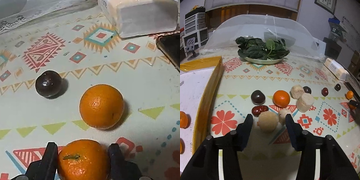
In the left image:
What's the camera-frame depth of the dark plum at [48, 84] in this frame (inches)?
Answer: ~6.8 in.
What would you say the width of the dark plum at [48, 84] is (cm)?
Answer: ~3.0 cm.
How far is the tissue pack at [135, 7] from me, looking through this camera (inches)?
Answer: ~7.1 in.
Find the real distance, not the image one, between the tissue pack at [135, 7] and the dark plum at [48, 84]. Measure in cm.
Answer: ~14.2 cm.
